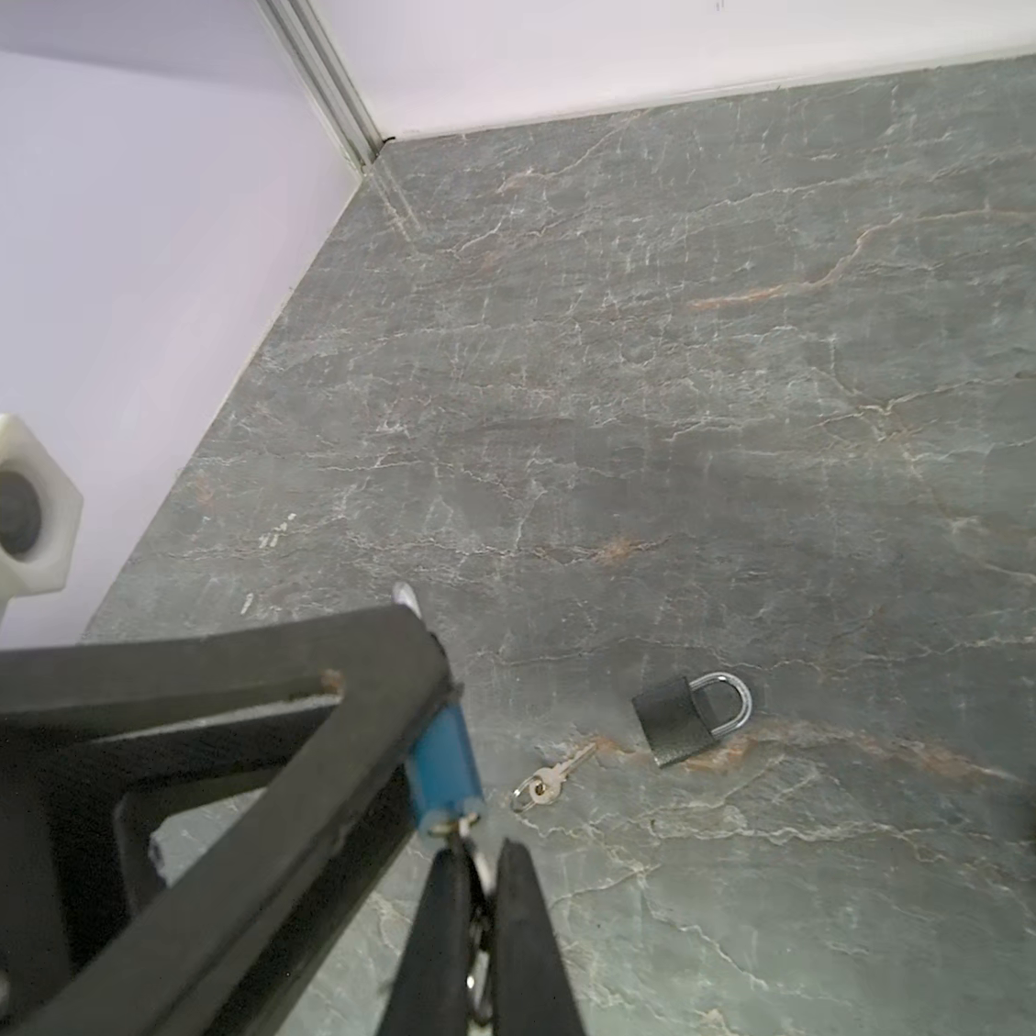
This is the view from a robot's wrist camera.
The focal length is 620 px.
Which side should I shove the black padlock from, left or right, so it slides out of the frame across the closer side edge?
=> Left
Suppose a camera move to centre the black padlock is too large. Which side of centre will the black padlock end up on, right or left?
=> Left
